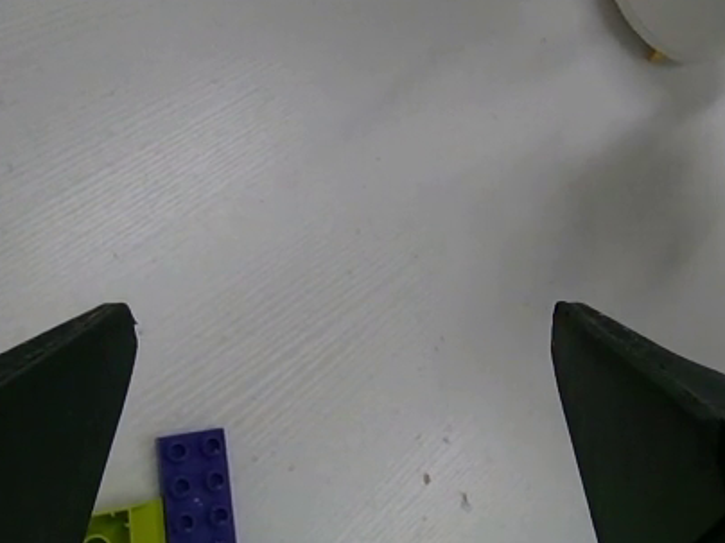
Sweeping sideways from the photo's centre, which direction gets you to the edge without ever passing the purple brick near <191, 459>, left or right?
right

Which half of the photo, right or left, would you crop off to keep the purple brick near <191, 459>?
right

